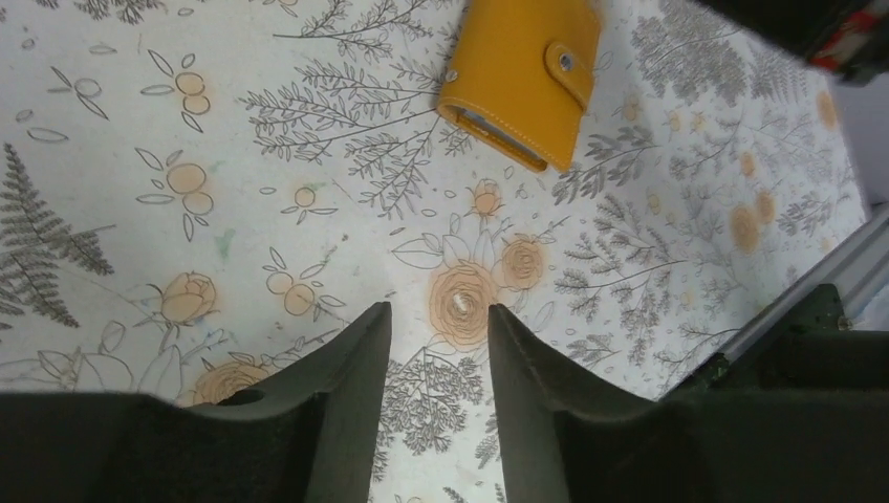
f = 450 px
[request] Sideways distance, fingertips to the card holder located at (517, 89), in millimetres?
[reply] 37 right
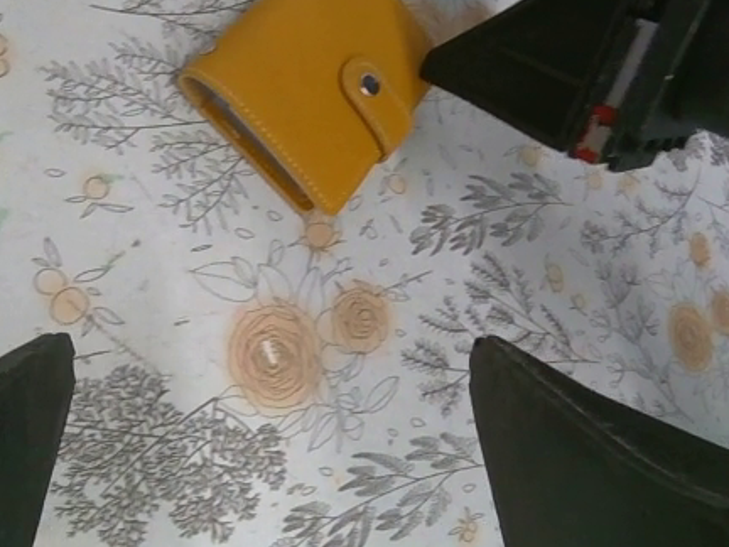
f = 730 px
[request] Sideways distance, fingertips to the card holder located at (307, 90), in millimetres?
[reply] 11 right
